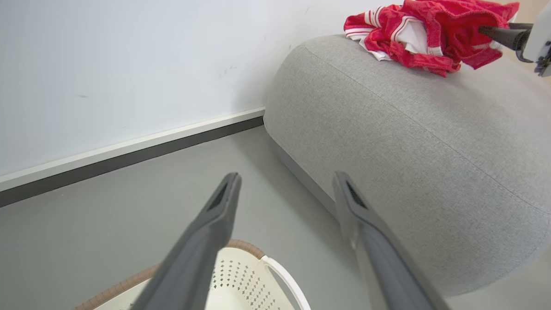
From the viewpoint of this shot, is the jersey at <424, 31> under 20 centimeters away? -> No.
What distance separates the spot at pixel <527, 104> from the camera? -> The spot at pixel <527, 104> sits about 40.2 centimeters away.
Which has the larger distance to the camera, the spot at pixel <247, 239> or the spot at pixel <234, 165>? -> The more distant is the spot at pixel <234, 165>.
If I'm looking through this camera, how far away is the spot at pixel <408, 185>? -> That's 33.9 centimeters.
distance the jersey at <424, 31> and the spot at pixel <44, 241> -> Looks like 77.8 centimeters.
